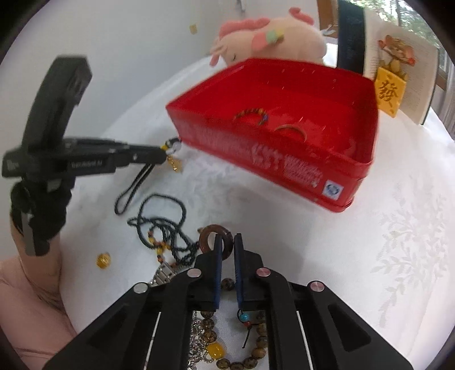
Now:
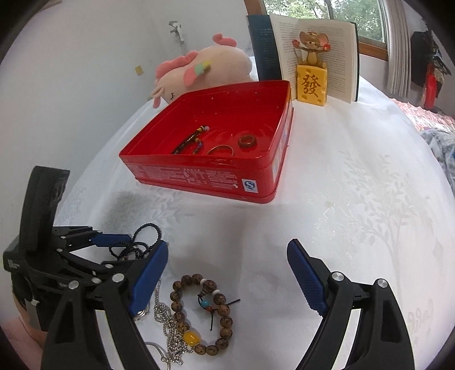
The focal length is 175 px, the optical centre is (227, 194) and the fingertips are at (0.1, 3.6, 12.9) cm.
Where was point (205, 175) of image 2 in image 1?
[281, 160]
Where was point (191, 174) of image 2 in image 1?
[261, 153]
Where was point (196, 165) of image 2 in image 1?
[274, 146]
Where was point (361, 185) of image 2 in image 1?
[421, 221]
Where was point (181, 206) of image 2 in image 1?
[235, 186]
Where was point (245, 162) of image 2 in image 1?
[342, 163]
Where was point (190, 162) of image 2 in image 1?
[267, 140]
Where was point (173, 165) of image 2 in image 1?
[242, 136]
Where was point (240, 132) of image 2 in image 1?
[311, 118]
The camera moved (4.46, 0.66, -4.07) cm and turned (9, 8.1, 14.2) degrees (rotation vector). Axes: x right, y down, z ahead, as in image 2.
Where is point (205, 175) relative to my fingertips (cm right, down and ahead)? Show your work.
Same point in image 1: (281, 160)
Lens distortion: small
Without the rotation = (281, 160) rotated by (-9, -8.1, -14.2) degrees = (248, 180)
Shift in x = 248 - 205 = 43 px
Pixels from centre = 248 - 227 = 21 px
Depth = (focal length * move right - pixels from centre * move ahead) / shift = (175 * 4.46 - 21 * (-4.07)) / 43 = (780.5 - (-85.47)) / 43 = 865.97 / 43 = 20.1 cm
Right of the camera = (x - centre x) * depth / focal length = (205 - 227) * 20.1 / 175 = -2.5 cm
Down from the camera = (y - centre y) * depth / focal length = (175 - 194) * 20.1 / 175 = -2.2 cm
Offset = (right, down, depth) - fingertips = (-2.5, -2.2, 20.1) - (0.1, 3.6, 12.9) = (-2.6, -5.8, 7.2) cm
Between the fingers? no
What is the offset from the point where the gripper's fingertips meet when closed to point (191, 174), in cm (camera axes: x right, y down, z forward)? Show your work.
Same point in image 1: (261, 153)
Lens distortion: small
Without the rotation = (261, 153) rotated by (-9, -8.1, -14.2) degrees = (228, 178)
Shift in x = 228 - 191 = 37 px
Pixels from centre = 228 - 227 = 1 px
Depth = (focal length * move right - pixels from centre * move ahead) / shift = (175 * 4.46 - 1 * (-4.07)) / 37 = (780.5 - (-4.07)) / 37 = 784.57 / 37 = 21.2 cm
Right of the camera = (x - centre x) * depth / focal length = (191 - 227) * 21.2 / 175 = -4.4 cm
Down from the camera = (y - centre y) * depth / focal length = (174 - 194) * 21.2 / 175 = -2.4 cm
Offset = (right, down, depth) - fingertips = (-4.4, -2.4, 21.2) - (0.1, 3.6, 12.9) = (-4.5, -6.0, 8.3) cm
Between the fingers? no
